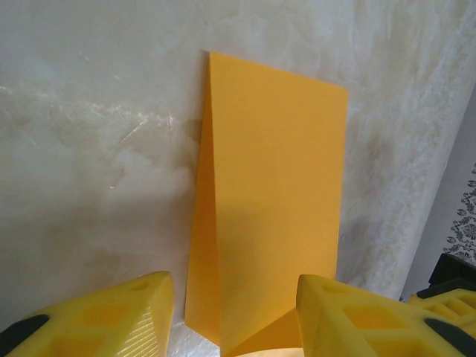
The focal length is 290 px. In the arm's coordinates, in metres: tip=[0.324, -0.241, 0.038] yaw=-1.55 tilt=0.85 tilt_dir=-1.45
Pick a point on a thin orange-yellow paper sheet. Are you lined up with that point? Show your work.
Thin orange-yellow paper sheet: pixel (265, 230)
Going straight down, the gripper lands at: (218, 277)
Offset right in the picture: about 0.026 m
Offset up in the picture: about 0.006 m
Picture right, in the arm's axes = (cos(yaw), sin(yaw)) = (cos(-1.55), sin(-1.55)) = (0.021, -1.000)
Picture up, in the arm's axes = (-sin(yaw), cos(yaw)) = (1.000, 0.021)
Move = offset right * picture right + offset up * picture up = 0.026 * (0.021, -1.000) + 0.006 * (1.000, 0.021) = (0.007, -0.026) m
Target = tip + move = (0.324, -0.241) + (0.007, -0.026) = (0.331, -0.267) m
Length of the move = sqrt(0.007^2 + (-0.026)^2) = 0.027 m
Lined up (within 0.02 m)? 0.027 >= 0.02, so no
